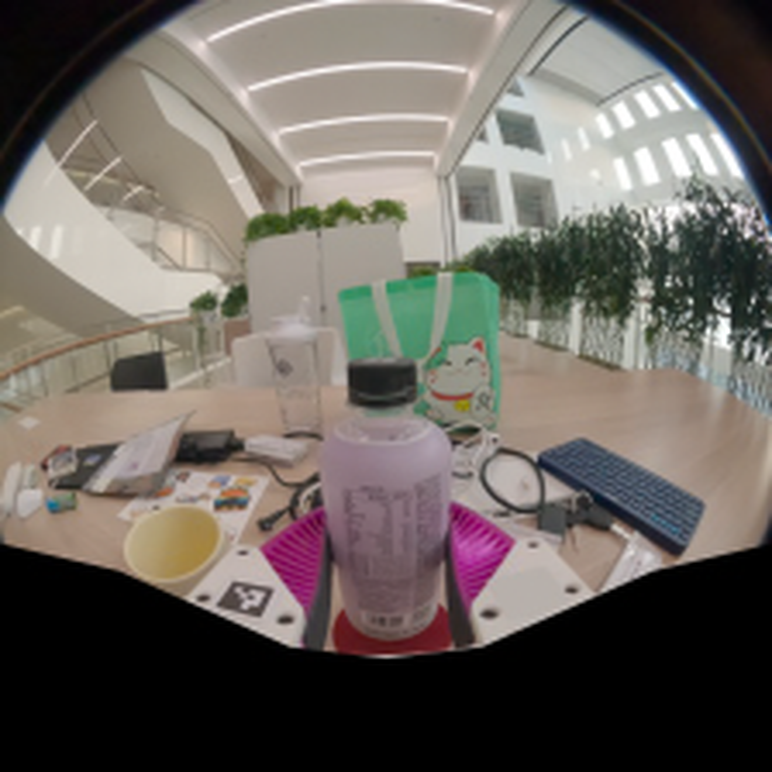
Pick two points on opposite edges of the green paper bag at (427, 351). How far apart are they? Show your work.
True span: about 24.4 cm
Opposite edges: (346, 351), (498, 351)
Apparent span = 498 - 346 = 152 px
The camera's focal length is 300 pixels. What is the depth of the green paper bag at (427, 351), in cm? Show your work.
Distance = focal length * true span / apparent span = 300 * 24.4 / 152 = 48.2 cm
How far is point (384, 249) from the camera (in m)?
2.533
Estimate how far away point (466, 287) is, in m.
0.418
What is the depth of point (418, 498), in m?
0.096
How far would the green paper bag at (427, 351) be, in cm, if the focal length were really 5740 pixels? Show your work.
Distance = focal length * true span / apparent span = 5740 * 24.4 / 152 = 921.4 cm
